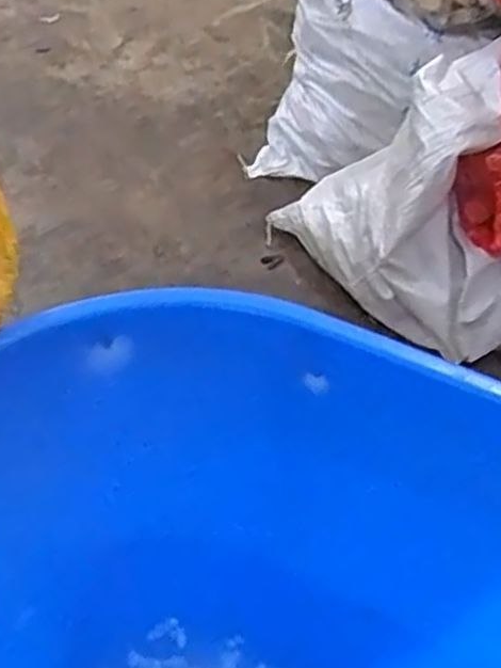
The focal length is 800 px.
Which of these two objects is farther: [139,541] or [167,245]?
[167,245]

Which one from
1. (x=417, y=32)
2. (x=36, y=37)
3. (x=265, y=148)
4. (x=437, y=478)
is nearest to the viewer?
(x=437, y=478)

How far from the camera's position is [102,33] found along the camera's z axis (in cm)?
162.7

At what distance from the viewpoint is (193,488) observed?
36.4 centimetres

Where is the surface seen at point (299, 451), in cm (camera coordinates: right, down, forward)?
(2.2, 5.1, 35.7)

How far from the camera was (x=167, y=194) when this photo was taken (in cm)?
129.9

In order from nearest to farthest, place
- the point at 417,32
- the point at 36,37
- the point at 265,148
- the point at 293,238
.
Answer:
the point at 417,32
the point at 293,238
the point at 265,148
the point at 36,37

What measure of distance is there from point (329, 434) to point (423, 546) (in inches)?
2.49

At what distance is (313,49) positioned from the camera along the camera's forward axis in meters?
1.211

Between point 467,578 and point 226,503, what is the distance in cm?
11.1

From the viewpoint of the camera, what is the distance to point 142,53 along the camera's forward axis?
60.88 inches

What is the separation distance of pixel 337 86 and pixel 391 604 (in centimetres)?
98.4

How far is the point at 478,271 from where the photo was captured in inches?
41.03

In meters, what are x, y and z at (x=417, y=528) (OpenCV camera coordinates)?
(0.072, 0.083, 0.347)

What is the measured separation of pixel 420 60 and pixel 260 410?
0.909 meters

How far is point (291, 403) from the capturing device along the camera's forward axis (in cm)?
34.3

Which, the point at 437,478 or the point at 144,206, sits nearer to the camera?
the point at 437,478

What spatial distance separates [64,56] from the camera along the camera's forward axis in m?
1.606

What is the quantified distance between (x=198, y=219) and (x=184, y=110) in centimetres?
30.0

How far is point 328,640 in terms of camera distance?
1.243ft

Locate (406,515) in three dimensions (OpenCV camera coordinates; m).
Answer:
(0.068, 0.078, 0.348)

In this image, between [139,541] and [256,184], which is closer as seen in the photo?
[139,541]

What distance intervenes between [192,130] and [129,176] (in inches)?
6.45
